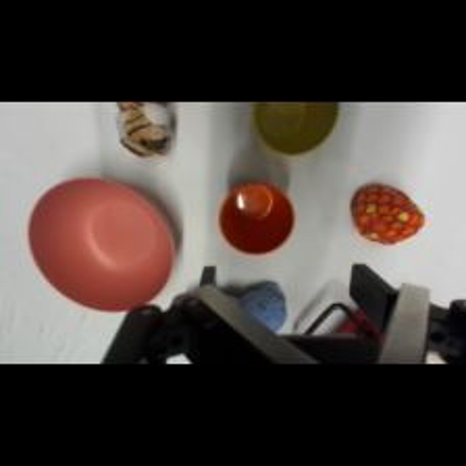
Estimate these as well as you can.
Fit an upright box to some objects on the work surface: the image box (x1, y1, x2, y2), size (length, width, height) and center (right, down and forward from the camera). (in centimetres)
- orange patterned ball: [352, 185, 424, 245]; [6.8, 5.9, 5.5]; [17.5, -2.3, 30.0] cm
- red object: [221, 183, 295, 256]; [7.8, 6.3, 7.1]; [2.8, -1.9, 30.0] cm

